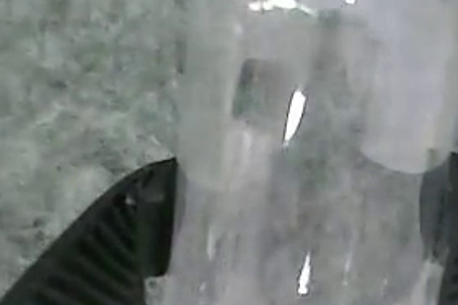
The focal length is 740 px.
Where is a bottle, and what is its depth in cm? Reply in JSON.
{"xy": [331, 32], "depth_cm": 12.0}
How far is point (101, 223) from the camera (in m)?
0.107
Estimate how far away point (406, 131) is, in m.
0.127
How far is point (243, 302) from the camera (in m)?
0.128
